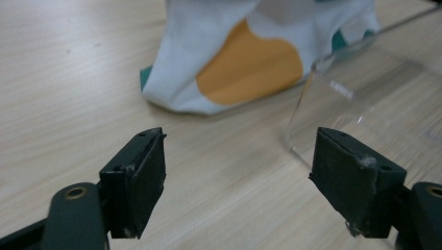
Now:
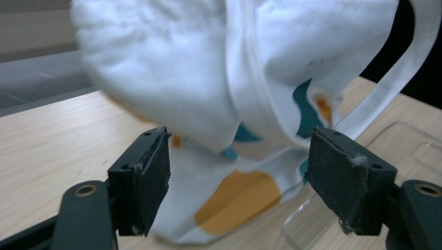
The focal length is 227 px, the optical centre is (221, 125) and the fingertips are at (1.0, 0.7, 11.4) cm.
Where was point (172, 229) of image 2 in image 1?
[171, 94]
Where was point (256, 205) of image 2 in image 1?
[271, 83]
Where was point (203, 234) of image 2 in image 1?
[208, 104]
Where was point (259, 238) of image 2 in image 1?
[272, 119]
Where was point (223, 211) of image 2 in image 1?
[233, 85]
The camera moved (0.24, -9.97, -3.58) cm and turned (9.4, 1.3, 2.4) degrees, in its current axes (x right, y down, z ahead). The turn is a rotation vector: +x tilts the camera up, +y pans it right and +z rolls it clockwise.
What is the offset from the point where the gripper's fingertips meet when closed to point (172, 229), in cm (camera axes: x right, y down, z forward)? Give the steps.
In image 1: (171, 94)
Lens distortion: small
With the camera's turn undone = (171, 94) rotated by (-9.4, -1.3, -2.4) degrees = (166, 134)
Parallax in y = 134 - 229 = -95 px
Pixels from centre = 134 - 125 = 9 px
Depth = (focal length · move down - pixels from centre · move ahead) / parallax = (227 · (-9.97) - 9 · (-3.58)) / (-95) = (-2263.19 - (-32.22)) / (-95) = -2230.97 / (-95) = 23.5 cm
Right of the camera = (x - centre x) · depth / focal length = (172 - 221) · 23.5 / 227 = -5.1 cm
Down from the camera = (y - centre y) · depth / focal length = (229 - 125) · 23.5 / 227 = 10.8 cm
Offset = (right, down, depth) - fingertips = (-5.1, 10.8, 23.5) - (1.0, 0.7, 11.4) = (-6.1, 10.1, 12.1) cm
If I closed now, would that point be between the fingertips? no
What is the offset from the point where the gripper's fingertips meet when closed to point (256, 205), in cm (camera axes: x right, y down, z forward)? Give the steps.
In image 1: (271, 83)
Lens distortion: small
With the camera's turn undone = (271, 83) rotated by (-9.4, -1.3, -2.4) degrees = (264, 119)
Parallax in y = 119 - 205 = -86 px
Pixels from centre = 119 - 125 = -6 px
Depth = (focal length · move down - pixels from centre · move ahead) / parallax = (227 · (-9.97) - (-6) · (-3.58)) / (-86) = (-2263.19 - 21.48) / (-86) = -2284.67 / (-86) = 26.6 cm
Right of the camera = (x - centre x) · depth / focal length = (256 - 221) · 26.6 / 227 = 4.1 cm
Down from the camera = (y - centre y) · depth / focal length = (205 - 125) · 26.6 / 227 = 9.4 cm
Offset = (right, down, depth) - fingertips = (4.1, 9.4, 26.6) - (1.0, 0.7, 11.4) = (3.1, 8.7, 15.2) cm
If I closed now, would that point be between the fingertips? no
